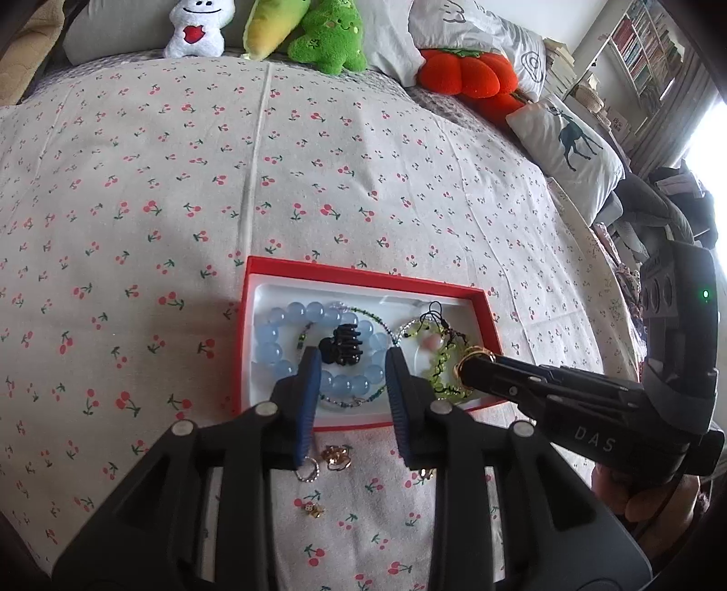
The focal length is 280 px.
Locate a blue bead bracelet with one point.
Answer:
(272, 336)

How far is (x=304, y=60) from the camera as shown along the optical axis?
1.275ft

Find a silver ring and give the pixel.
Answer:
[309, 470]

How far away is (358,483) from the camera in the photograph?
15.3 centimetres

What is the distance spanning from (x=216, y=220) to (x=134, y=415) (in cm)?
15.4

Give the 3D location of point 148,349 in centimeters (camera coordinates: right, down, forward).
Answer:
(-12.6, 3.9, 13.8)

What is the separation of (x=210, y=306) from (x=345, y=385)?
103 millimetres

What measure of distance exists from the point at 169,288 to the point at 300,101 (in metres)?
0.268

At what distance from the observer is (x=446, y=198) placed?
35.0 cm

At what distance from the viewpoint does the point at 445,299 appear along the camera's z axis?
0.668ft

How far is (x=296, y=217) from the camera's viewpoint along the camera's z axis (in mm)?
228

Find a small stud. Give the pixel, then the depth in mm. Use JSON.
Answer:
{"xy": [313, 508], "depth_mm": 133}

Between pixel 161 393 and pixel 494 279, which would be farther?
pixel 494 279

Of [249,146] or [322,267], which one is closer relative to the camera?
[322,267]

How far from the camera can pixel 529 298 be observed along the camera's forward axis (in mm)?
316

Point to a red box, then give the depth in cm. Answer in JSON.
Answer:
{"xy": [363, 276], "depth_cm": 17.2}

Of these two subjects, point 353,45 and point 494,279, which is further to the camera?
point 353,45

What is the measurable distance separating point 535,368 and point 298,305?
14.9 centimetres

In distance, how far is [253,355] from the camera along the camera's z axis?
13.4cm

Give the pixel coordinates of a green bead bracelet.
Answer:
(438, 363)

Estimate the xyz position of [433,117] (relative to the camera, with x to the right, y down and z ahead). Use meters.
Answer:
(0.143, -0.295, 0.411)

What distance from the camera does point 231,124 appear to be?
0.247 m

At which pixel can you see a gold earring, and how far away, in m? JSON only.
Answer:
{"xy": [337, 454], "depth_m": 0.159}
